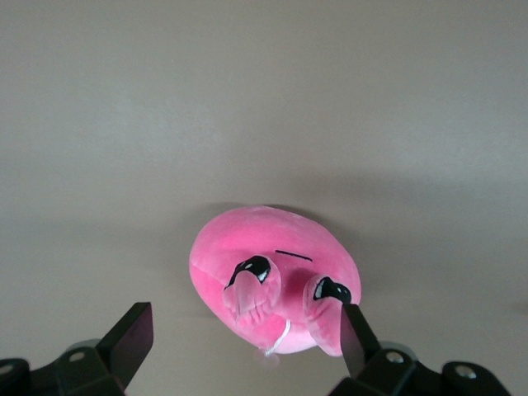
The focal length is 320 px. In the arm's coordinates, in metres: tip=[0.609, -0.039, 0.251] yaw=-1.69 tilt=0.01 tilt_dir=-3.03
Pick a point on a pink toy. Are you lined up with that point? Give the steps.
Pink toy: at (272, 272)
Spot straight below the gripper: (252, 271)
Offset right in the image: about 0.015 m
Offset up in the image: about -0.003 m
Image right, in the arm's axes = (cos(yaw), sin(yaw)) = (cos(-1.69), sin(-1.69)) = (-0.119, -0.993)
Image up, in the arm's axes = (-sin(yaw), cos(yaw)) = (0.993, -0.119)
Move = offset right * image right + offset up * image up = 0.015 * (-0.119, -0.993) + (-0.003) * (0.993, -0.119) = (-0.005, -0.015) m
Target = tip + move = (0.609, -0.039) + (-0.005, -0.015) = (0.604, -0.054) m
Length of the move = sqrt((-0.005)^2 + (-0.015)^2) = 0.016 m
Lined up (within 0.02 m)? 0.016 < 0.02, so yes
